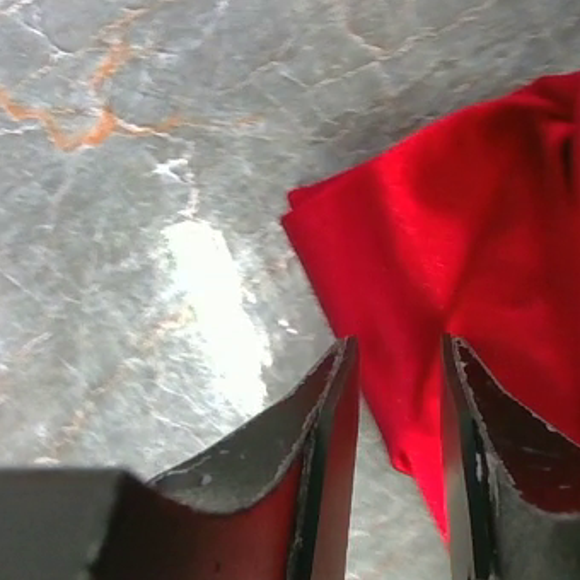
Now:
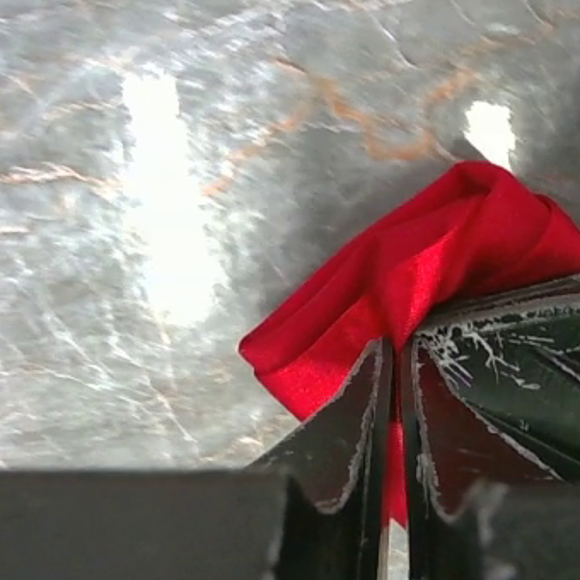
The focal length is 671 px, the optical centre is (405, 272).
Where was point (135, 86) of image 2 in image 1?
out of view
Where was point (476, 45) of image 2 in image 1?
[121, 17]
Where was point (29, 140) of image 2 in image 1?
out of view
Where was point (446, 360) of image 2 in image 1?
moved
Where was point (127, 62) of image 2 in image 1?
out of view
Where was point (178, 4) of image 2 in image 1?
out of view
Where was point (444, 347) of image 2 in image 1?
moved
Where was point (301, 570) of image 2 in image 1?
on the gripper
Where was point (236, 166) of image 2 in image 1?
out of view
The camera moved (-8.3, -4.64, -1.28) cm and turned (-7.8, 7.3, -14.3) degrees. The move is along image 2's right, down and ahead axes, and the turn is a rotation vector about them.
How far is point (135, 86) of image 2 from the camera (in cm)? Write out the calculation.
In image 1: out of view, so can't triangulate
Depth ~ 14.5 cm
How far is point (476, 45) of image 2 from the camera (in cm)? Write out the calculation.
In image 1: (121, 17)
Lens distortion: small
Without the rotation = (121, 17) rotated by (7.8, -7.3, 14.3) degrees = (85, -198)
Parallax in x = 85 - 476 = -391 px
Pixels from centre = 85 - 405 = -320 px
Depth = (focal length * move right - pixels from centre * move ahead) / parallax = (671 * (-8.3) - (-320) * (-1.28)) / (-391) = (-5569.3 - 409.6) / (-391) = -5978.9 / (-391) = 15.3 cm
